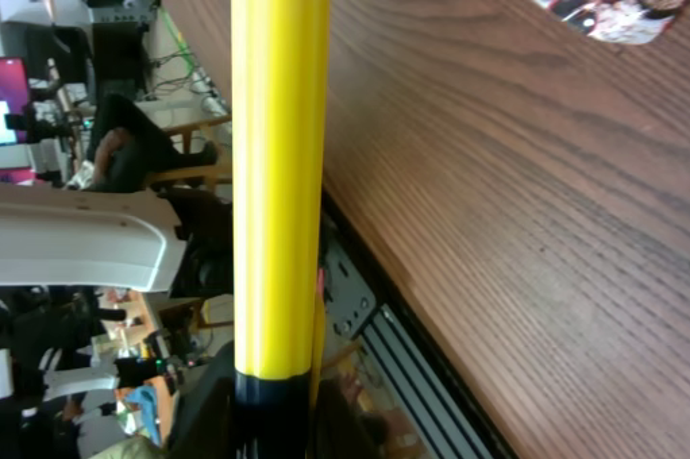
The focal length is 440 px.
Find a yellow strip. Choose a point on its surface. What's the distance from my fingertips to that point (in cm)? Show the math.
Where the fingertips would meet: pixel (281, 402), depth ~ 9.5 cm
Yellow strip: pixel (278, 26), depth ~ 5.9 cm
Forward = object depth - fingertip depth = 5.9 - 9.5 = -3.6 cm
Right of the fingertips ~ 0.0 cm
Down from the fingertips ~ -6.4 cm
Straight-line distance = sqrt(forward**2 + right**2 + down**2) = sqrt((-3.6)**2 + 0.0**2 + (-6.4)**2) = 7.3 cm
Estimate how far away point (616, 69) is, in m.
0.202
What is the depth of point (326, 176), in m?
0.423
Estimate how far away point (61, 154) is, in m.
2.767
